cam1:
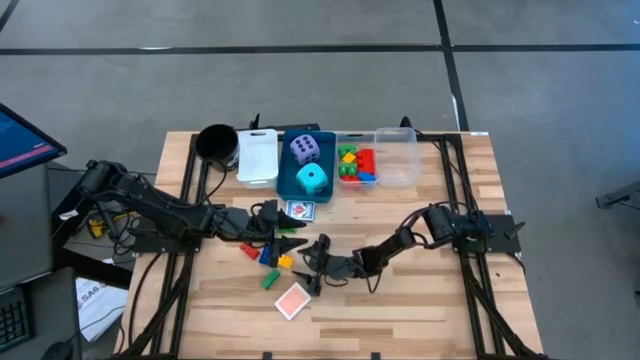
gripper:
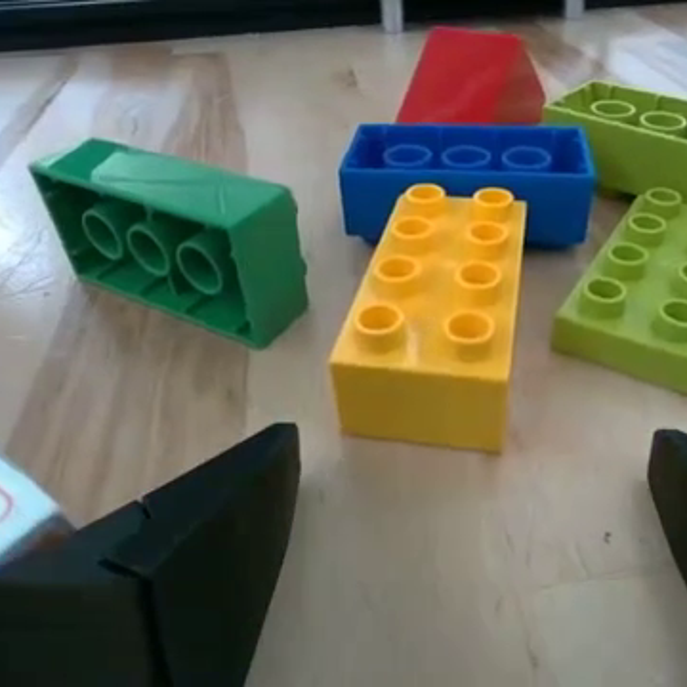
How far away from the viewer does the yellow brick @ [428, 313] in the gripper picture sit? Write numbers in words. Eleven centimetres
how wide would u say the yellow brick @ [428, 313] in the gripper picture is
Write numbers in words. Three centimetres
